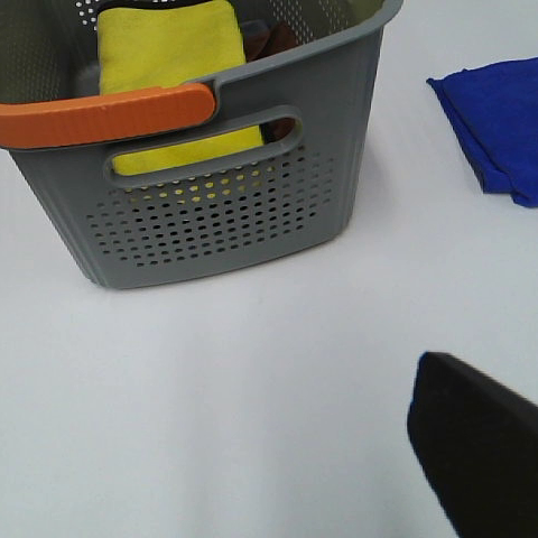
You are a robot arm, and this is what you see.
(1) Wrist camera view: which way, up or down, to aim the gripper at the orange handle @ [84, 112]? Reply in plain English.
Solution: In this camera frame, the fingers aim at the orange handle @ [84, 112] once they move up.
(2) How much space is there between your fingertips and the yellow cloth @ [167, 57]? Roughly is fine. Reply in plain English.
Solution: Measured at the fingertips, my distance to the yellow cloth @ [167, 57] is 44 centimetres.
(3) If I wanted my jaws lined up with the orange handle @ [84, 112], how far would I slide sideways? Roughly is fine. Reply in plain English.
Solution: The lateral shift required before the jaws line up with the orange handle @ [84, 112] is 5 centimetres left.
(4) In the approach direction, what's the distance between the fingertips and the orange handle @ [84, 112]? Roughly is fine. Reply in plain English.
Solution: The fingertips would draw level with the orange handle @ [84, 112] after a forward move of 18 centimetres.
